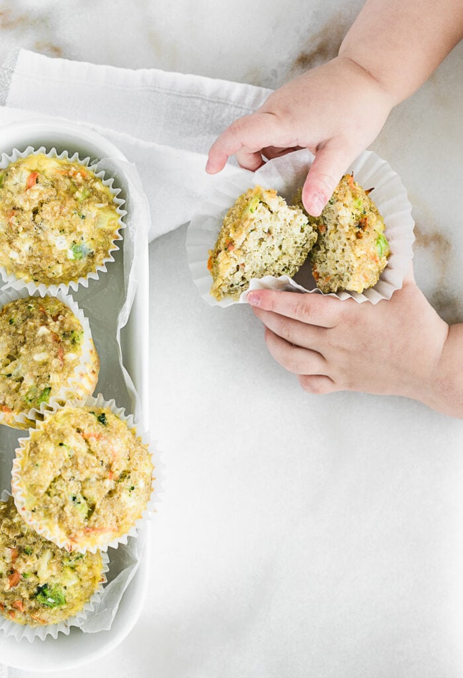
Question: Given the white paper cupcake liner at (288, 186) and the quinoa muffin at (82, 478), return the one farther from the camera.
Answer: white paper cupcake liner

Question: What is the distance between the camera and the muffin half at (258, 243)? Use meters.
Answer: 0.449

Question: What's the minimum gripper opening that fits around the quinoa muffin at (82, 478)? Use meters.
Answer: 0.063

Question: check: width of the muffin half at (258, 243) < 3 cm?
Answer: no

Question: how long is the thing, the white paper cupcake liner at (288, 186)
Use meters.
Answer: 0.112

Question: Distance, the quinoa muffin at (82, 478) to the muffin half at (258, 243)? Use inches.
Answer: 5.3

